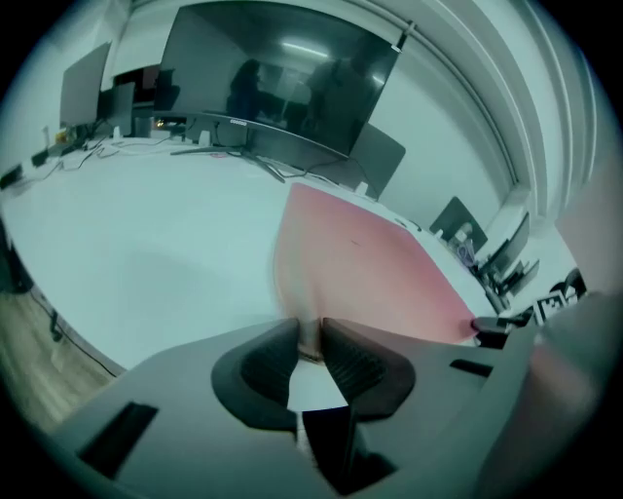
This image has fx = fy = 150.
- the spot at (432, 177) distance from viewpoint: 66.6 cm.
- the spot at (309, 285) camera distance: 15.2 cm.
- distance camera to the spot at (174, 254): 11.4 cm.
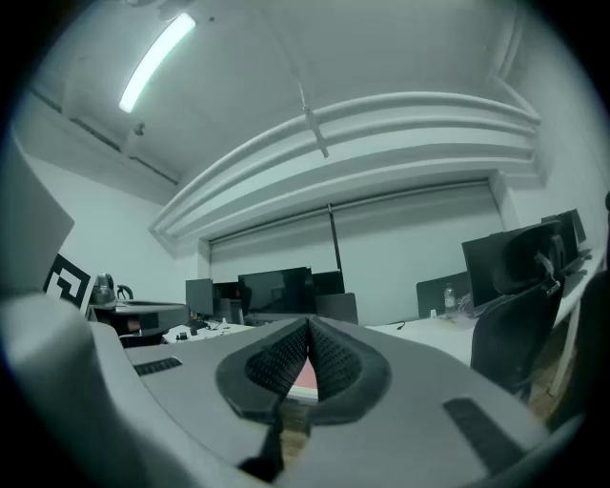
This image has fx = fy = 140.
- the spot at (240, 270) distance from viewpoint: 171.4 cm.
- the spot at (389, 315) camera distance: 104.0 cm.
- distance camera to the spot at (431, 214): 104.3 cm.
